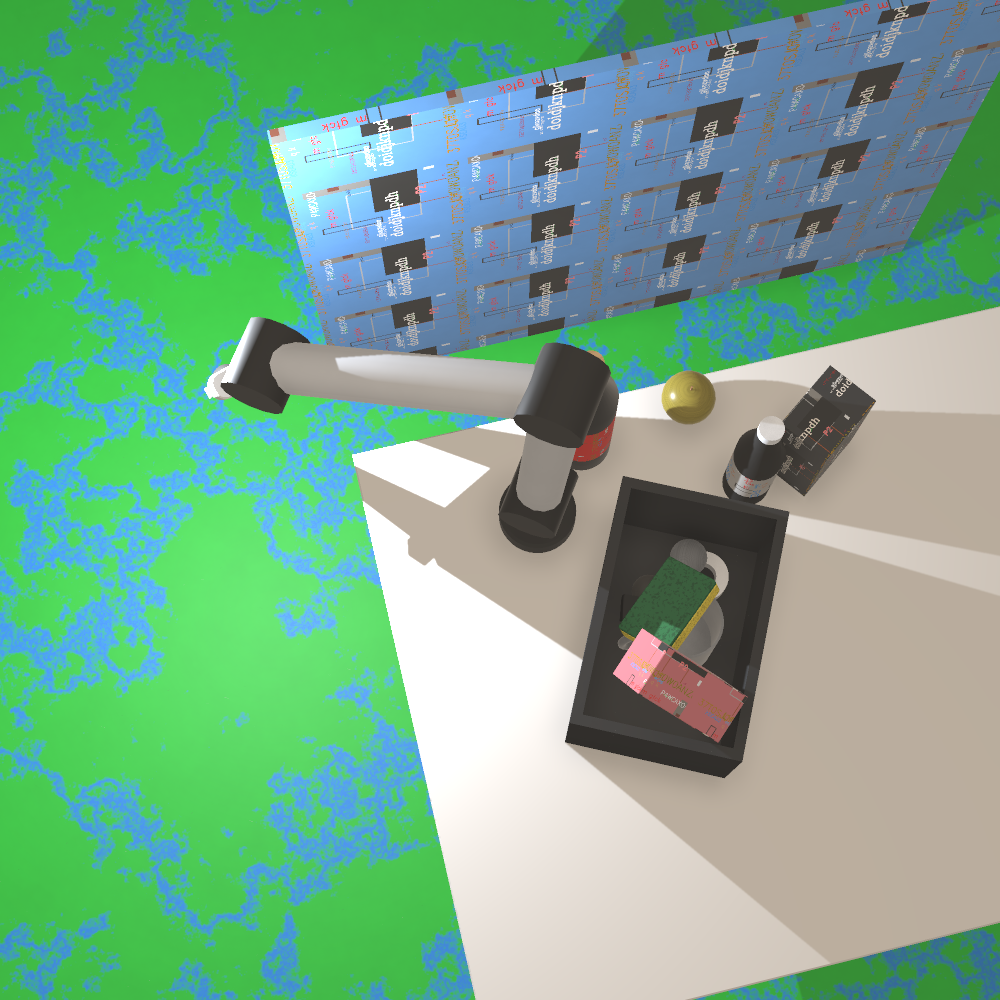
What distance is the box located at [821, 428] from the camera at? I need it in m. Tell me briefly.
Roughly 2.09 m from the viewpoint.
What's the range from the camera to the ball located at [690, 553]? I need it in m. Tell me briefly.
Roughly 2.15 m from the viewpoint.
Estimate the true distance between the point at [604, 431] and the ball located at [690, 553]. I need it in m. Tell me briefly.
It's about 0.19 m.
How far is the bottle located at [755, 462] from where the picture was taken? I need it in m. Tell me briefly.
Roughly 2.09 m.
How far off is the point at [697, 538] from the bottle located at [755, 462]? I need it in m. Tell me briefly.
Somewhere around 0.17 m.
